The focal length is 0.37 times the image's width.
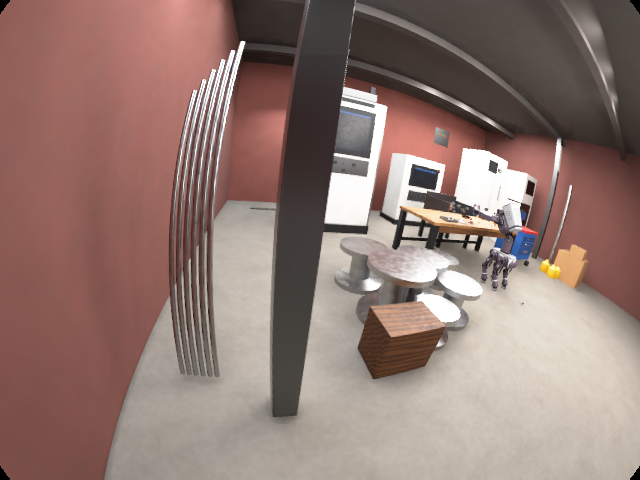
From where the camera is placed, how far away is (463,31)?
7.146 ft

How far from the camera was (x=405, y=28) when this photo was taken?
2397 millimetres

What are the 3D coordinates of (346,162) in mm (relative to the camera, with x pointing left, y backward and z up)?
(-498, -4260, 1457)

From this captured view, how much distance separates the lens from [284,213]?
2.353ft

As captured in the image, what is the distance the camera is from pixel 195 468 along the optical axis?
26.96 inches

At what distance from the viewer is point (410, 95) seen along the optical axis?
6.273 meters

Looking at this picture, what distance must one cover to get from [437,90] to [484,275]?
499.0cm

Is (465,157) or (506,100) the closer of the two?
(506,100)

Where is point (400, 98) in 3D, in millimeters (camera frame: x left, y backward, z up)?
(-2576, -6320, 4529)

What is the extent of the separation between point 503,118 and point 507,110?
913mm

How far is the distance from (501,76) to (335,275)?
17.167ft

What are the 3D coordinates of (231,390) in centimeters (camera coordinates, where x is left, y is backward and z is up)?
(58.2, -125.8, -98.9)

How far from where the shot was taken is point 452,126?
7043mm

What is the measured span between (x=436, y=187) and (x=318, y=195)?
21.176 ft

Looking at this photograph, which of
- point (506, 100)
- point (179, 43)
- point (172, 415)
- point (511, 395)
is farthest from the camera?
point (506, 100)

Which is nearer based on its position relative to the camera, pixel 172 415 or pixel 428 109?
pixel 172 415

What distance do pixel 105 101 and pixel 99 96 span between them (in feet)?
0.220

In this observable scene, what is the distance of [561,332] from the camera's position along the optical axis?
1.893 m

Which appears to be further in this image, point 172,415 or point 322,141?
point 172,415

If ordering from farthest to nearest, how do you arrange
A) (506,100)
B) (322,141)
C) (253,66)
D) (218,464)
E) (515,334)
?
1. (253,66)
2. (506,100)
3. (515,334)
4. (218,464)
5. (322,141)

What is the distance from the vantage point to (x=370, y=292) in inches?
104.99

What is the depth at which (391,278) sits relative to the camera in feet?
6.075

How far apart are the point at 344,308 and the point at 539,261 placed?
692.6 cm
